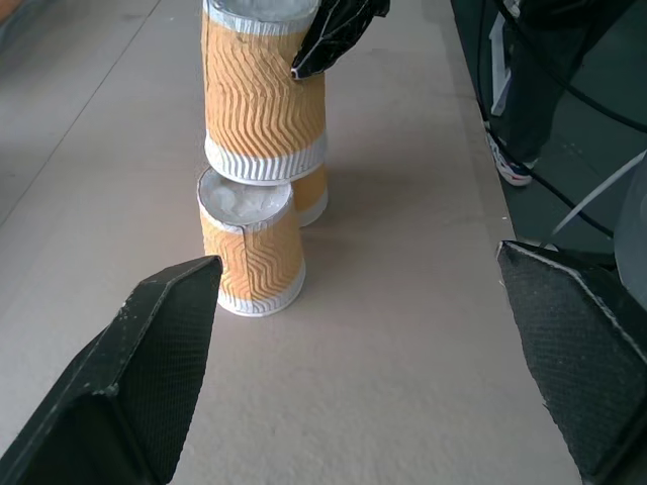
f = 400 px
Range to the point at <458, 169>? Approx. 35.1 centimeters.
What's the camera depth reading for the point at <168, 308>? Approx. 7.0 centimeters.
Which of these two is further from the camera: the point at <596, 367>, the point at <392, 195>? The point at <392, 195>.
Is it the case that the point at <12, 273> lies farther from the camera than the point at <5, 99>? Answer yes or no. No.
Camera-to-point at <481, 243> range? Approx. 30.5 centimeters.
